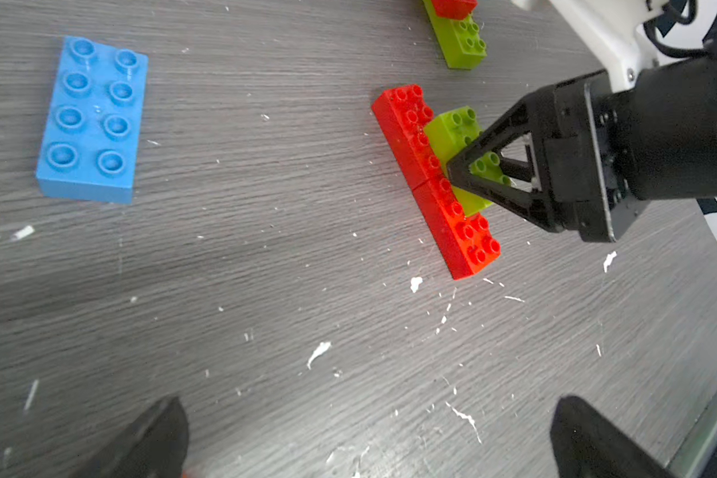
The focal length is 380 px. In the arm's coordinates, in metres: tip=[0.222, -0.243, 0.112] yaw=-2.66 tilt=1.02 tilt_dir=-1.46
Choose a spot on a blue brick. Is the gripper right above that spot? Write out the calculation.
Blue brick: pixel (94, 120)
Going straight down, the gripper lands at: (248, 413)
Gap right in the picture ≈ -0.085 m
Gap up in the picture ≈ 0.105 m
Picture right, in the arm's axes = (cos(yaw), sin(yaw)) = (cos(-2.66), sin(-2.66)) = (-0.886, -0.463)
Picture up, in the arm's axes = (-sin(yaw), cos(yaw)) = (0.463, -0.886)
Move = gap right × picture right + gap up × picture up = -0.085 × (-0.886, -0.463) + 0.105 × (0.463, -0.886) = (0.124, -0.054) m
Goal = tip + move = (0.222, -0.243) + (0.124, -0.054) = (0.346, -0.297) m
Length of the move = √(0.124² + (-0.054)²) = 0.135 m
Lined up (within 0.02 m)? 0.135 ≥ 0.02, so no
